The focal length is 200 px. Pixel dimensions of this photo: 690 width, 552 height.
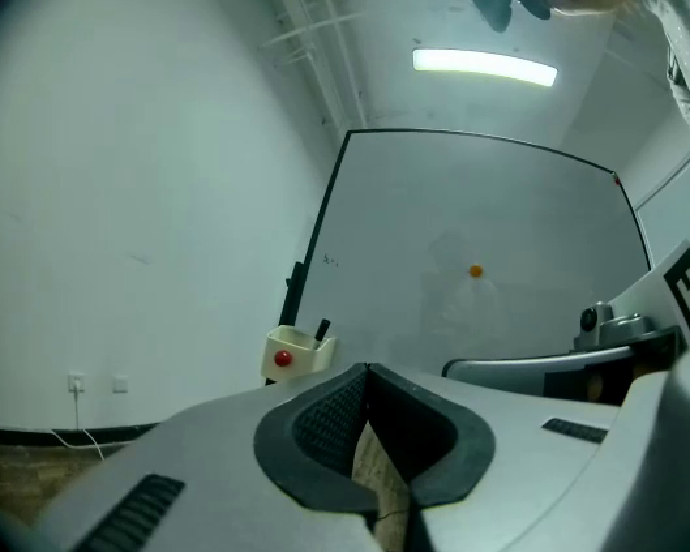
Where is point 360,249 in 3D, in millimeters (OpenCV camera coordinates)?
(43, -73, 543)

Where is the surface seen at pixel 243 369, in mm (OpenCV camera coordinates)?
(-1073, 979, 1870)

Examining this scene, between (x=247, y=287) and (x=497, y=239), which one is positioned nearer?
(x=497, y=239)

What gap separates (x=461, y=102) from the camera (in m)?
1.809

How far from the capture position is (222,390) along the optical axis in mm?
1639

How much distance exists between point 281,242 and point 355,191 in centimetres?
180.6

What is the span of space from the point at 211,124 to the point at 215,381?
7.179ft

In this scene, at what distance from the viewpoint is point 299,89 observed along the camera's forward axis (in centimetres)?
187.9

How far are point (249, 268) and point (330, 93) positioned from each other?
7.760 ft

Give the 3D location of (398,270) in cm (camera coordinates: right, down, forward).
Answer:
(14.0, -1.3, 50.3)

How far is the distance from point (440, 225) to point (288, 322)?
509mm

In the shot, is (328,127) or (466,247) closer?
(466,247)

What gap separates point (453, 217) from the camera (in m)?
0.513

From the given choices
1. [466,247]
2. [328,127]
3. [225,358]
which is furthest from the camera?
[328,127]

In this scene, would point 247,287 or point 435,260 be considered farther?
point 247,287

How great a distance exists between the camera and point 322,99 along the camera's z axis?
2062mm

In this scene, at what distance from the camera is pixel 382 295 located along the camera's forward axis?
494 mm

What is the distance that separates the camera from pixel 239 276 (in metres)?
1.757

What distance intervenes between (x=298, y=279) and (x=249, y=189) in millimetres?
1603

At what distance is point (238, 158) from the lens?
149.2 cm

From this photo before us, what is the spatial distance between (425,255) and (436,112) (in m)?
2.906

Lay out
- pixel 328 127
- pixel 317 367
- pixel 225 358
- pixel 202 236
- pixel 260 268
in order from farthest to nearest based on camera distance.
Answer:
1. pixel 328 127
2. pixel 260 268
3. pixel 225 358
4. pixel 202 236
5. pixel 317 367

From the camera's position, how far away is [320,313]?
0.519 m
